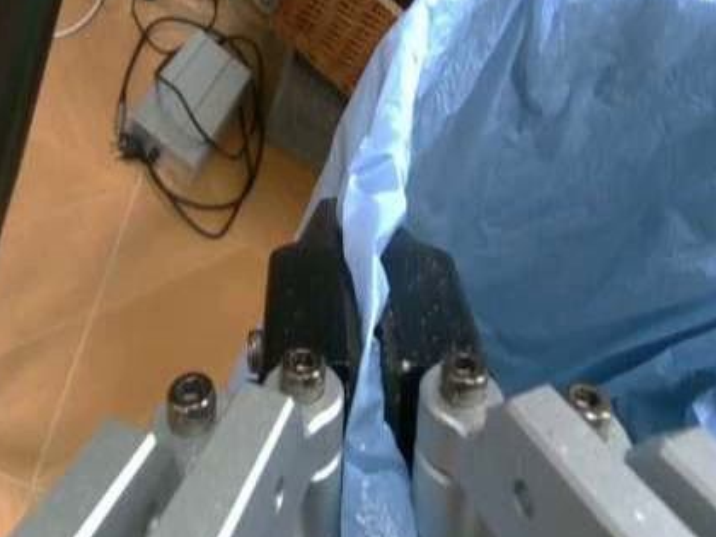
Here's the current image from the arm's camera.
1. Let me know the depth of the black table leg near x=4, y=111. (in millimetres) Digits only.
378
2. Find the distance between the power brick near x=183, y=94 and the camera. (in millimetres) Digits only.
1005
3. Which sits closer to the camera, the spot at pixel x=14, y=391 or the spot at pixel x=21, y=63, in this frame?
spot at pixel x=21, y=63
4. For this image, is the camera closer to the spot at pixel x=244, y=17 or not, when compared with the spot at pixel x=212, y=362? Answer yes or no.
no
5. What's the spatial distance between the power brick near x=183, y=94 and the black table leg near x=4, y=111 (millimetres)? Digits only.
652
6. what depth is the spot at pixel x=253, y=11 at
(in millimetres) Digits only.
1287
7. which is deeper the spot at pixel x=256, y=0 or the spot at pixel x=299, y=108
spot at pixel x=256, y=0
